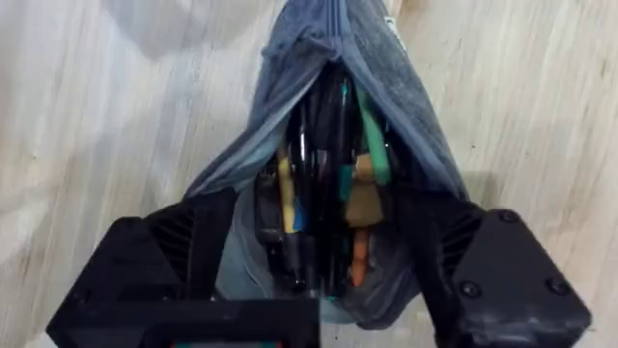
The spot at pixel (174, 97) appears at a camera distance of 0.276 metres.
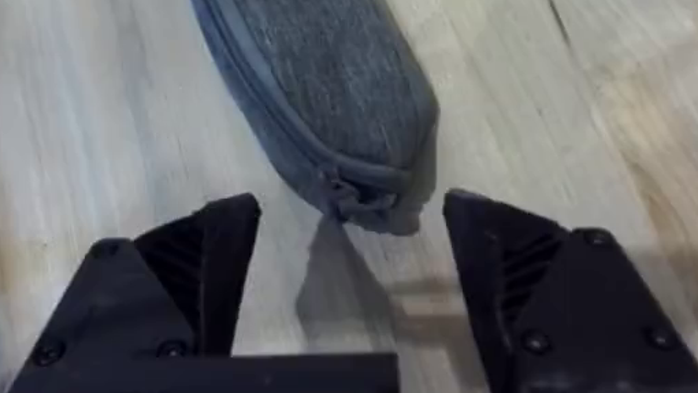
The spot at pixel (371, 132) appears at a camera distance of 0.198 metres.
